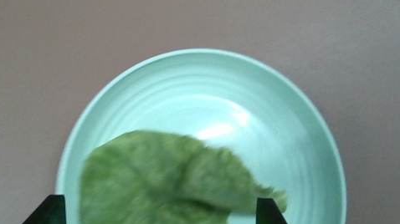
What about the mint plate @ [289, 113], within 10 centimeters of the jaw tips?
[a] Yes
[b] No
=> [b] No
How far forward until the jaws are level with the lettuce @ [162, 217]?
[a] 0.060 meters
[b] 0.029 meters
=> [a] 0.060 meters
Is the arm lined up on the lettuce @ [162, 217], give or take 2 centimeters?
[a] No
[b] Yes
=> [a] No
